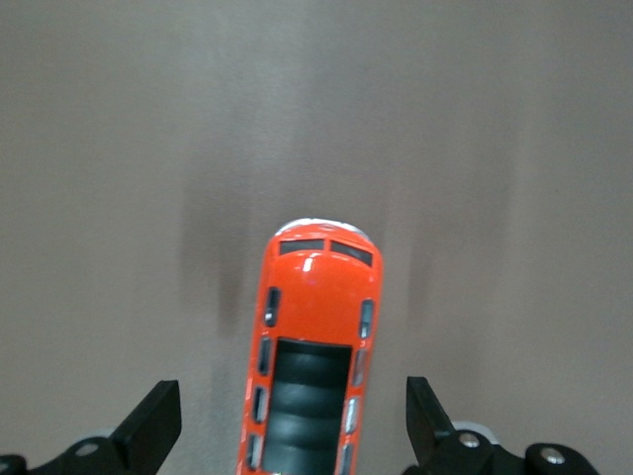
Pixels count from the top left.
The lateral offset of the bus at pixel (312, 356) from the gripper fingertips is 0.8 centimeters to the right.
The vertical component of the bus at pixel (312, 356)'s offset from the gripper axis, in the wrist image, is 2.1 centimeters up.
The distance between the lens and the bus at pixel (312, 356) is 14.4 centimeters.
